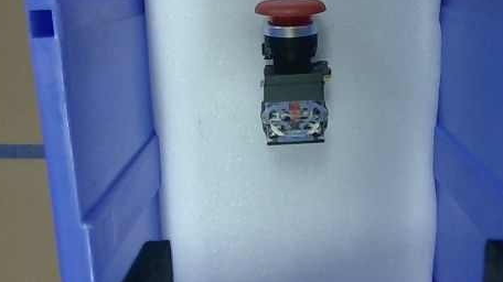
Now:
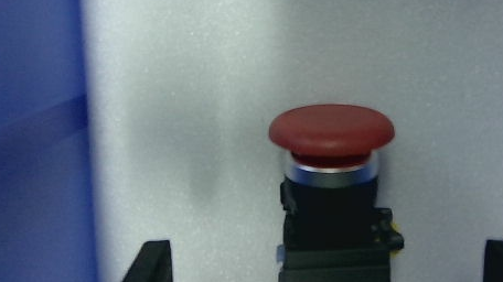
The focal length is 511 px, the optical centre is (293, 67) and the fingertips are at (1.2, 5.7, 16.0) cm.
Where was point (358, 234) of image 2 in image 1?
[305, 66]
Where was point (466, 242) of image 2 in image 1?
[372, 84]
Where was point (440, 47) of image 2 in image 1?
out of view
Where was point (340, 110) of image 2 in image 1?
out of view
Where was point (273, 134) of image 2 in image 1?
[257, 10]
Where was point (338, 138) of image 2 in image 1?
[293, 8]
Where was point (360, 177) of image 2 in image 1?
[306, 32]
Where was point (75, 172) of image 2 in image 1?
[138, 41]
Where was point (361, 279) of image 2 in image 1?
[307, 91]
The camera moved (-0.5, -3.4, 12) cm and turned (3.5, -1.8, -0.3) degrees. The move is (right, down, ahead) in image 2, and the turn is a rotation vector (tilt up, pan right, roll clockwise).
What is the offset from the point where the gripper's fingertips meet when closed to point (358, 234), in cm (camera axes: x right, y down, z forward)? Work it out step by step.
In image 1: (305, 66)
Lens distortion: small
Without the rotation = (305, 66) rotated by (-3.5, 1.8, 0.3) degrees = (321, 97)
Parallax in y = 97 − 234 = -137 px
Pixels from centre = 97 − 67 = 30 px
Depth = (focal length × move down − pixels from centre × move ahead) ÷ parallax = (511 × (-3.4) − 30 × 12) ÷ (-137) = (-1737.4 − 360) ÷ (-137) = -2097.4 ÷ (-137) = 15.3 cm
Right of the camera = (x − centre x) × depth ÷ focal length = (358 − 293) × 15.3 ÷ 511 = 1.9 cm
Down from the camera = (y − centre y) × depth ÷ focal length = (234 − 67) × 15.3 ÷ 511 = 5.0 cm
Offset = (right, down, depth) − fingertips = (1.9, 5.0, 15.3) − (1.2, 5.7, 16.0) = (0.7, -0.7, -0.7) cm
Would closing now pinch that exact spot? yes
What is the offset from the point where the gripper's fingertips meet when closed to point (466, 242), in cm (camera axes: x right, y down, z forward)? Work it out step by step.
In image 1: (372, 84)
Lens distortion: small
Without the rotation = (372, 84) rotated by (-3.5, 1.8, 0.3) degrees = (389, 116)
Parallax in y = 116 − 242 = -126 px
Pixels from centre = 116 − 67 = 49 px
Depth = (focal length × move down − pixels from centre × move ahead) ÷ parallax = (511 × (-3.4) − 49 × 12) ÷ (-126) = (-1737.4 − 588) ÷ (-126) = -2325.4 ÷ (-126) = 18.5 cm
Right of the camera = (x − centre x) × depth ÷ focal length = (466 − 293) × 18.5 ÷ 511 = 6.3 cm
Down from the camera = (y − centre y) × depth ÷ focal length = (242 − 67) × 18.5 ÷ 511 = 6.3 cm
Offset = (right, down, depth) − fingertips = (6.3, 6.3, 18.5) − (1.2, 5.7, 16.0) = (5.1, 0.6, 2.5) cm
Would closing now pinch that exact spot? no
